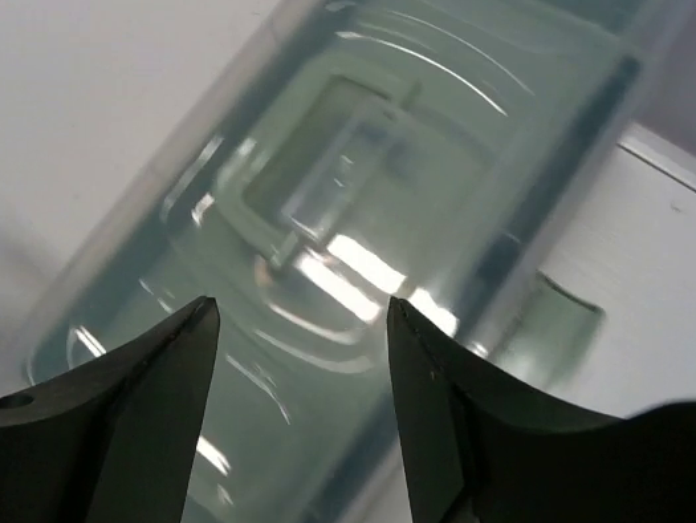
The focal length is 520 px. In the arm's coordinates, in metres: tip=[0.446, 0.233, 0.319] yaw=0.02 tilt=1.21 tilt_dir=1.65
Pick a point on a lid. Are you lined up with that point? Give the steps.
Lid: pixel (363, 165)
Spot straight below the gripper: (344, 354)
Error right in the image: about 0.011 m
Error up in the image: about 0.095 m
Image right, in the arm's axes = (cos(yaw), sin(yaw)) = (cos(0.02), sin(0.02)) = (1.000, 0.020)
Image up, in the arm's axes = (-sin(yaw), cos(yaw)) = (-0.020, 1.000)
Move = error right * image right + error up * image up = 0.011 * (1.000, 0.020) + 0.095 * (-0.020, 1.000) = (0.009, 0.095) m
Target = tip + move = (0.446, 0.233) + (0.009, 0.095) = (0.455, 0.328) m
Length of the move = sqrt(0.009^2 + 0.095^2) = 0.095 m
Lined up (within 0.02 m)? 0.095 >= 0.02, so no
